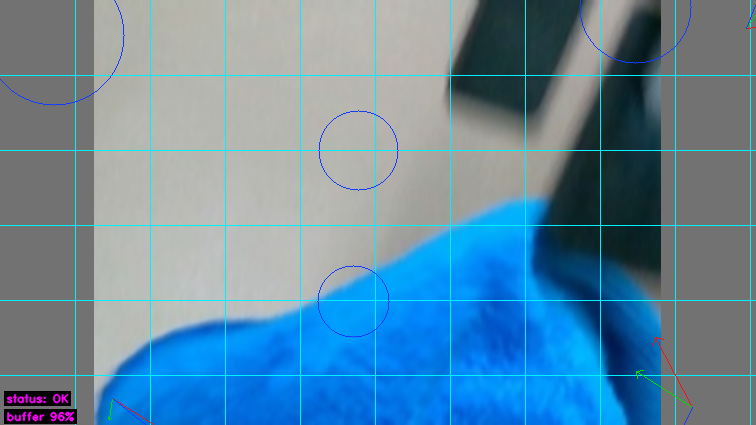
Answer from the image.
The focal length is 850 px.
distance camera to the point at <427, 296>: 12 cm
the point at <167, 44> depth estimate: 59 cm
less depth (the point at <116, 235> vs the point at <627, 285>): the point at <627, 285>
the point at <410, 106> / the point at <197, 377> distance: 50 cm
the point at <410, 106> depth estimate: 60 cm
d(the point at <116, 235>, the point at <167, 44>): 14 cm
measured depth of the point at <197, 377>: 11 cm
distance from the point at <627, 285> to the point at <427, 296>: 3 cm
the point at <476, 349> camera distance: 11 cm
